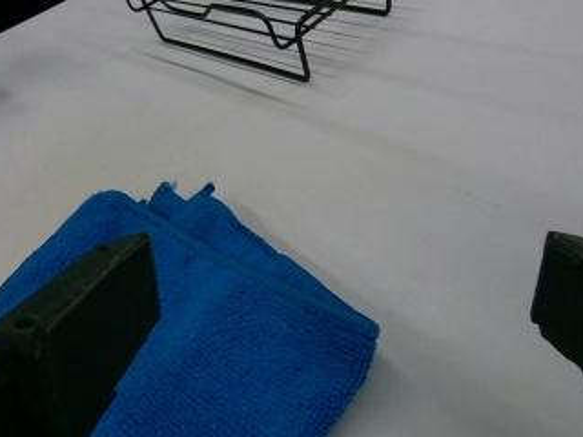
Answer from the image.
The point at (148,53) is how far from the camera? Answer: 387 millimeters.
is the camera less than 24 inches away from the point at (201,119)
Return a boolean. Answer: True
